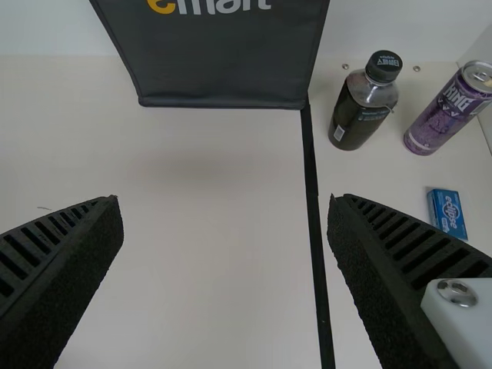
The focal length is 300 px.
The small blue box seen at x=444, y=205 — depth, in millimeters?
449 mm.
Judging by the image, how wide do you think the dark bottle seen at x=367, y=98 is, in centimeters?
7.3 cm.
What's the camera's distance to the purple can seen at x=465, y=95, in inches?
15.0 in.
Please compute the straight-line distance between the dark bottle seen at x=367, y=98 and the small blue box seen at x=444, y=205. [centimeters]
20.7 cm.
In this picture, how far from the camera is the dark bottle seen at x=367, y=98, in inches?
15.6 in.
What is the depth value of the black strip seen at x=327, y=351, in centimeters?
38.2 cm.
